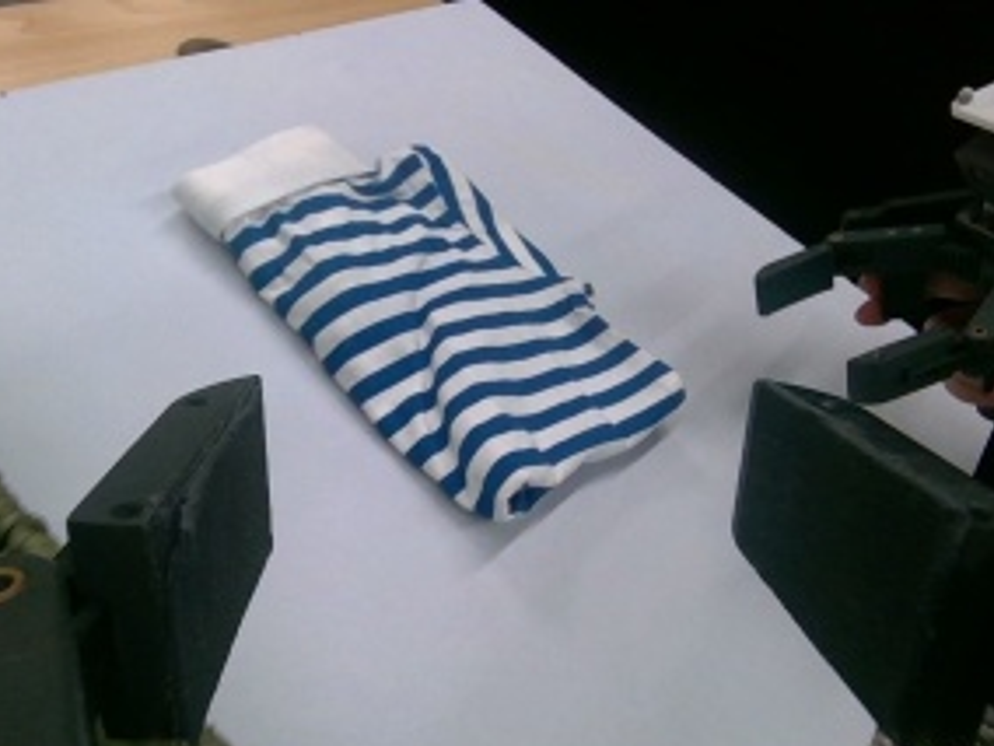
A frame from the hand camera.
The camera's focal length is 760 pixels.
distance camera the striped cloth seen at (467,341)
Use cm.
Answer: 34.2
